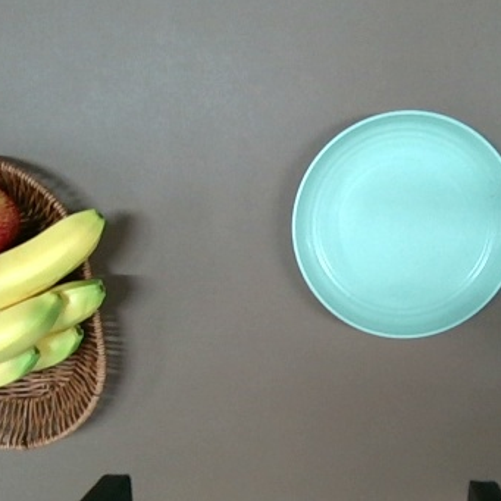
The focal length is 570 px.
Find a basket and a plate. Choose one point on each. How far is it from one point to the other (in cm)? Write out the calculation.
Basket: at (43, 407), depth ≈ 55.8 cm
Plate: at (409, 206), depth ≈ 50.7 cm
Difference in the image plane ≈ 40.2 cm
Depth difference = 55.8 - 50.7 = 5.1 cm
Straight-line distance = sqrt(difference in the image plane^2 + depth difference^2) = sqrt(40.2^2 + 5.1^2) = 40.5 cm
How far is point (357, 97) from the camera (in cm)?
48.9
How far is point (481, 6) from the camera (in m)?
0.47
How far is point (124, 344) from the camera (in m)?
0.56
